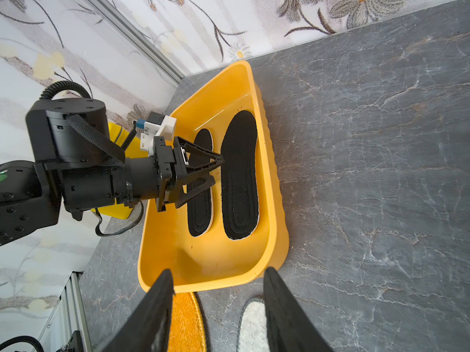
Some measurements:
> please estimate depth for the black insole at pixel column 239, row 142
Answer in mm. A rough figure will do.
371 mm
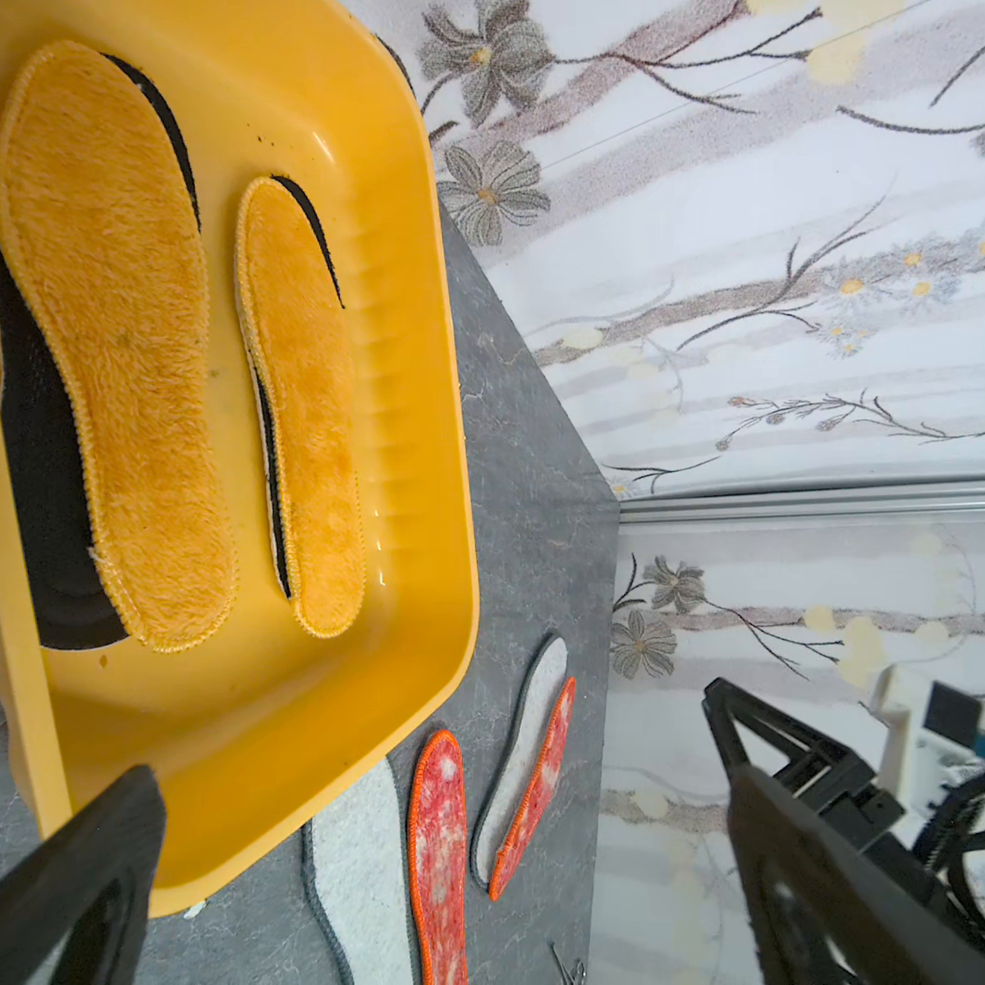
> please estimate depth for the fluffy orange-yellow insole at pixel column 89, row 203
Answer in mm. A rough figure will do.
211 mm
